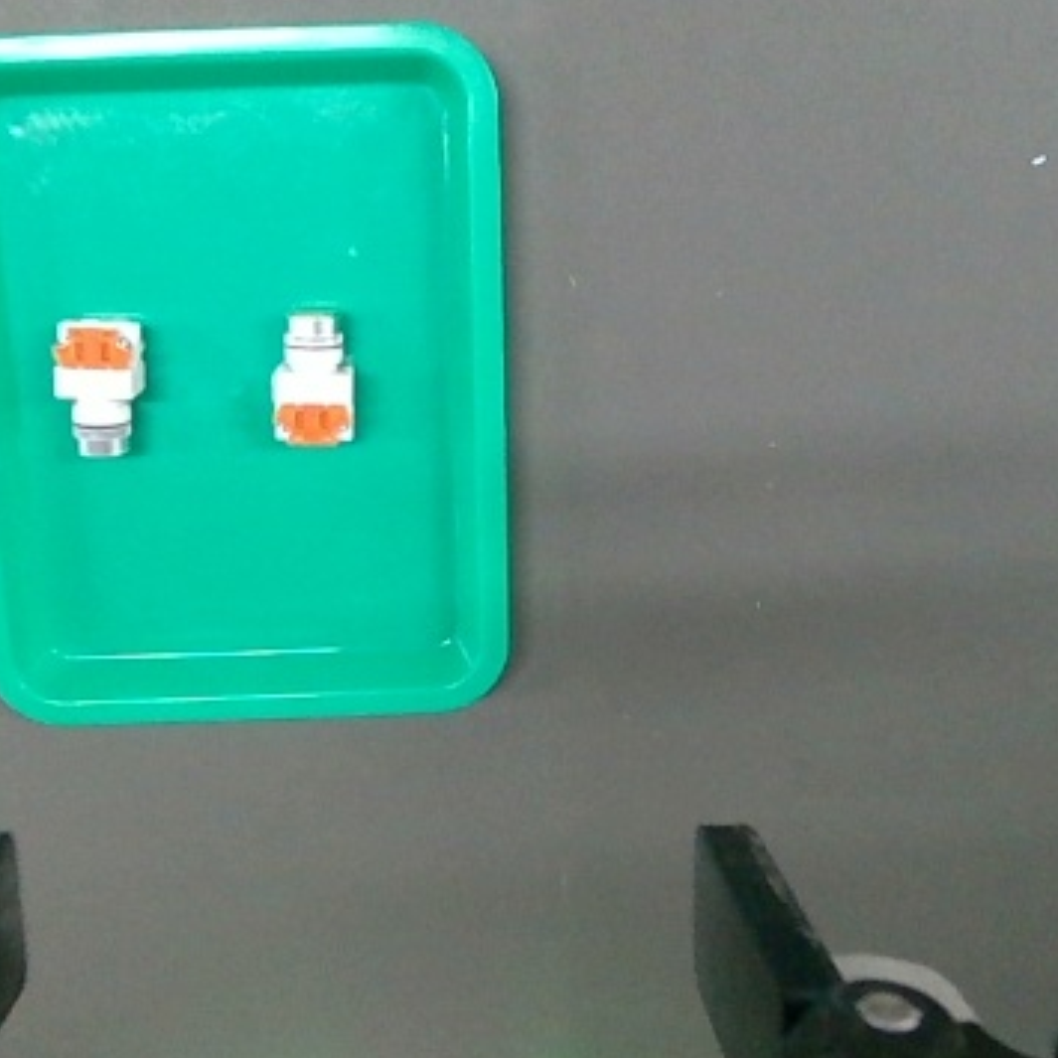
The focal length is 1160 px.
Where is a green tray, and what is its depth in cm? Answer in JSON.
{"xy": [210, 186], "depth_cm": 55.0}
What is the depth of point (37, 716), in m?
0.588
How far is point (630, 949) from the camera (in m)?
0.660
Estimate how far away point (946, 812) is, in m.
0.641
